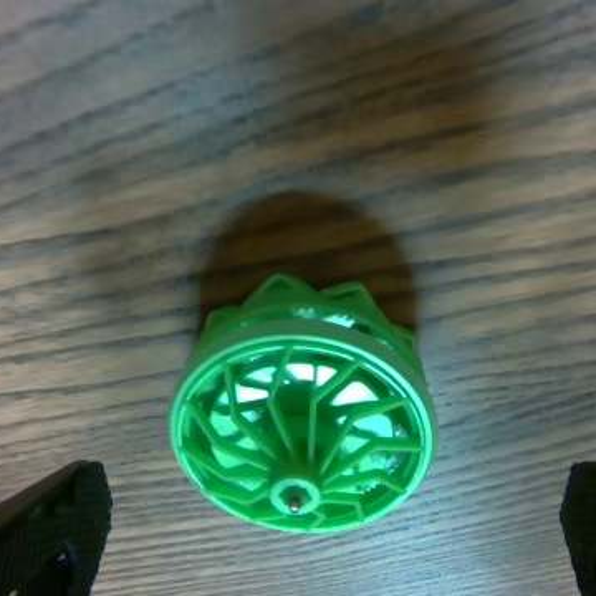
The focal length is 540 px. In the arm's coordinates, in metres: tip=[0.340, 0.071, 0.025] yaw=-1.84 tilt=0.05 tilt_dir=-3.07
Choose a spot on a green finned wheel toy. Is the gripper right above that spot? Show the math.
Green finned wheel toy: at (305, 416)
Spot straight below the gripper: (327, 493)
Error right in the picture ≈ -0.004 m
Error up in the picture ≈ 0.012 m
Picture right, in the arm's axes = (cos(yaw), sin(yaw)) = (cos(-1.84), sin(-1.84)) = (-0.266, -0.964)
Picture up, in the arm's axes = (-sin(yaw), cos(yaw)) = (0.964, -0.266)
Move = error right · picture right + error up · picture up = -0.004 · (-0.266, -0.964) + 0.012 · (0.964, -0.266) = (0.013, 0.001) m
New position = tip + move = (0.340, 0.071) + (0.013, 0.001) = (0.353, 0.072) m
Length of the move = √(0.013² + 0.001²) = 0.013 m
Lined up (within 0.02 m)? 0.013 < 0.02, so yes
